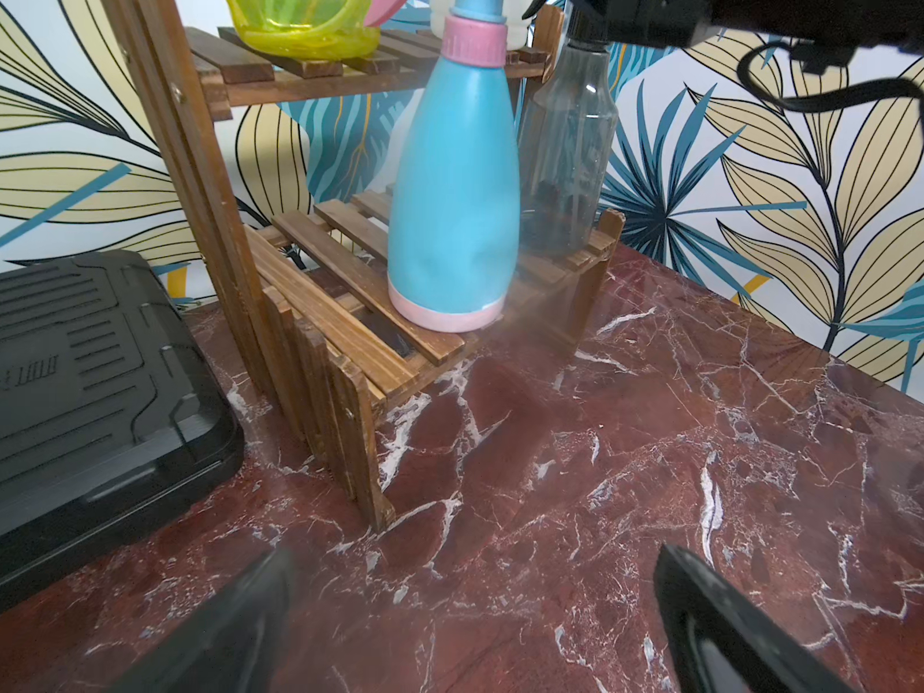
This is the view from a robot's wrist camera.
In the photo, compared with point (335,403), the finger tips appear lower.
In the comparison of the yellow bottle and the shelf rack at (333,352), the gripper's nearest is the shelf rack.
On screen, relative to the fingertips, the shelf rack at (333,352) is higher.
